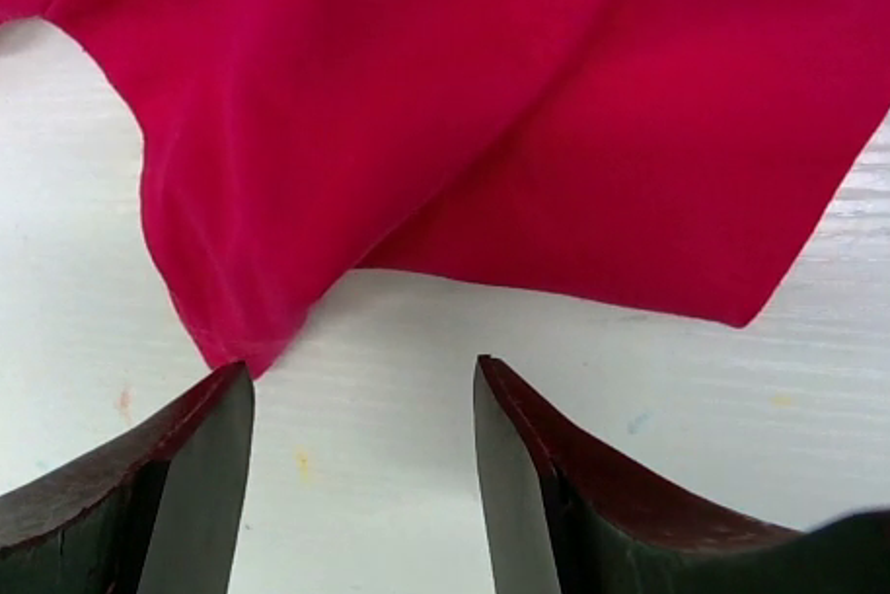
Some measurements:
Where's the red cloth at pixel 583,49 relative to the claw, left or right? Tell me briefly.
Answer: Compared with the jaws, the red cloth at pixel 583,49 is off to the right.
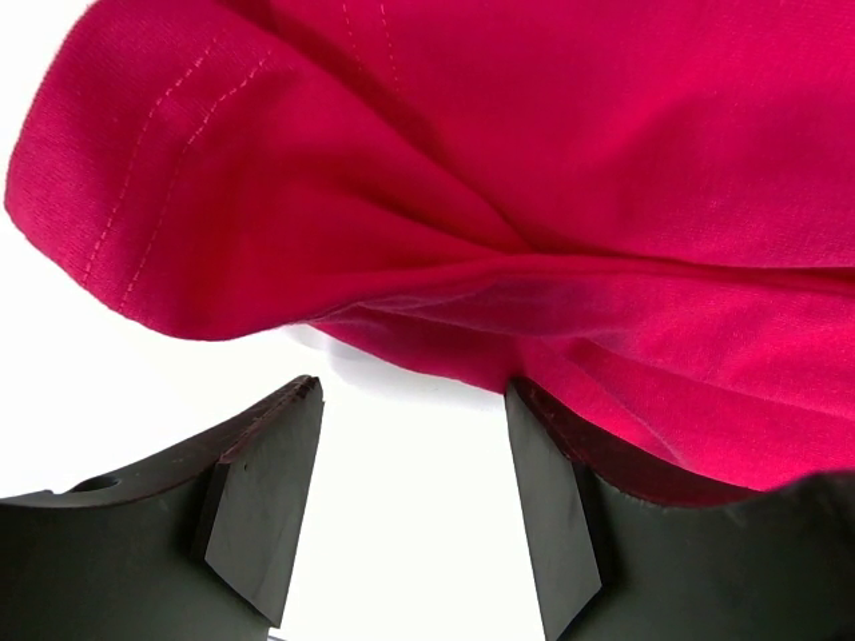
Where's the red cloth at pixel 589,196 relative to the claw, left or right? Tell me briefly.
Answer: Compared with the jaws, the red cloth at pixel 589,196 is off to the right.
